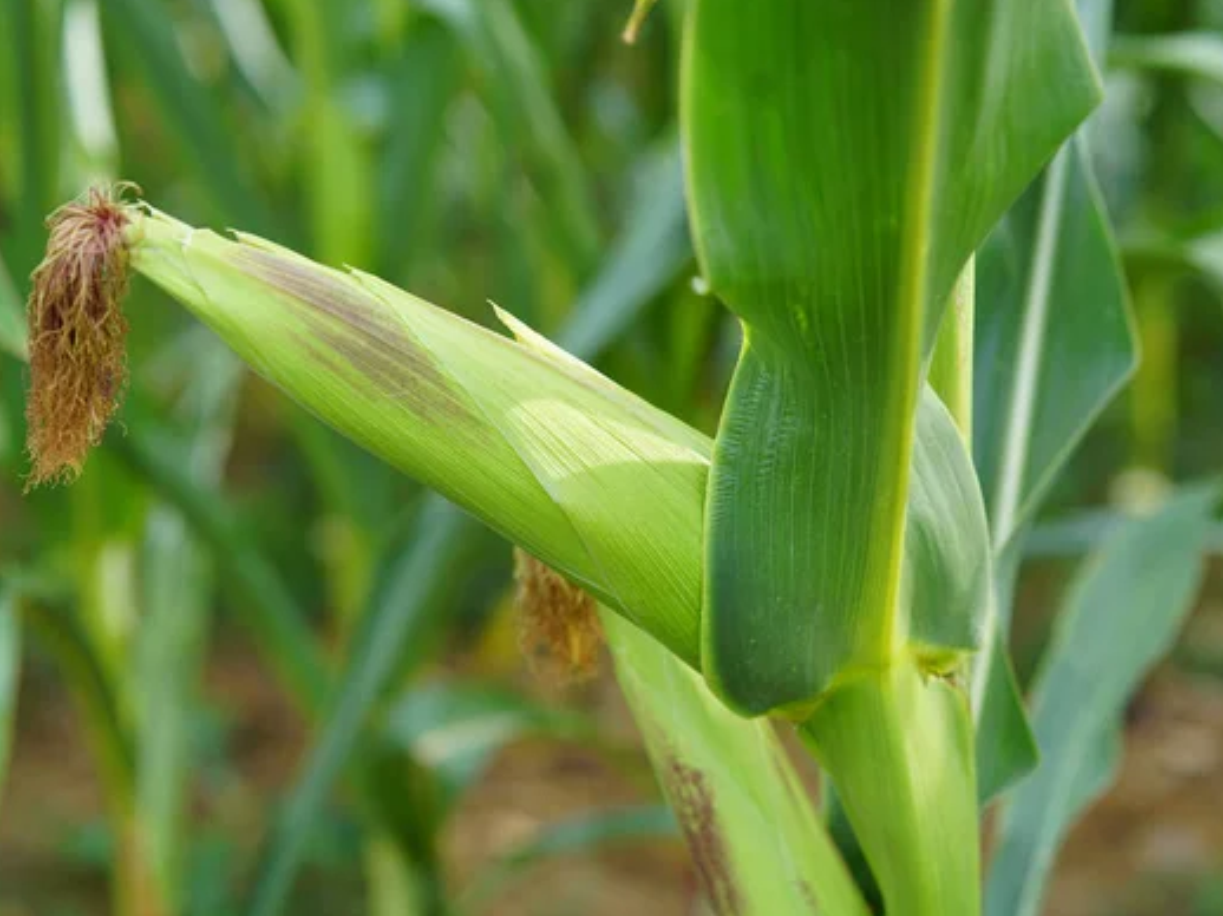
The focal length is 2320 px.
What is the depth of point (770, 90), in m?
0.504
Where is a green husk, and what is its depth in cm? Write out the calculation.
Pixel: (466, 416)
Edges: (131, 213), (697, 553)
Size in the image = sqrt((697 - 131)^2 + (553 - 213)^2) = 660 px
Actual size ≈ 16.0 cm
Distance = focal length * actual size / size in the image = 2320 * 16.0 / 660 = 56.2 cm
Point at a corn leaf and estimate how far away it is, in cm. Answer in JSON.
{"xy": [435, 565], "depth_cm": 93.3}
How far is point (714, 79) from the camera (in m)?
0.503
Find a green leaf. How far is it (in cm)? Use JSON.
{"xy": [1037, 393], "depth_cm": 72.7}
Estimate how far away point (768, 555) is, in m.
0.554
